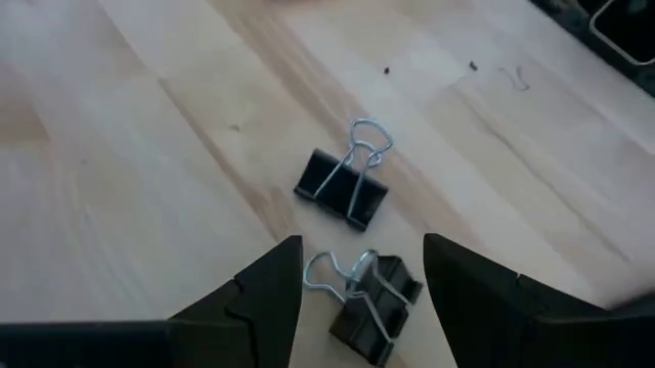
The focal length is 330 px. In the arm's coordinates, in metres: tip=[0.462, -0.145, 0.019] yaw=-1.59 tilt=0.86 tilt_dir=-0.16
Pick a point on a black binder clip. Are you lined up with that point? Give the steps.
Black binder clip: at (338, 187)
Spot straight below the gripper: (350, 259)
Gap right in the picture ≈ -0.005 m
Gap up in the picture ≈ 0.026 m
Picture right, in the arm's axes = (cos(yaw), sin(yaw)) = (cos(-1.59), sin(-1.59)) = (-0.019, -1.000)
Picture up, in the arm's axes = (-sin(yaw), cos(yaw)) = (1.000, -0.019)
Move = gap right × picture right + gap up × picture up = -0.005 × (-0.019, -1.000) + 0.026 × (1.000, -0.019) = (0.026, 0.005) m
Goal = tip + move = (0.462, -0.145) + (0.026, 0.005) = (0.488, -0.140) m
Distance to move = √(0.026² + 0.005²) = 0.026 m
Lined up (within 0.02 m)? 0.026 ≥ 0.02, so no
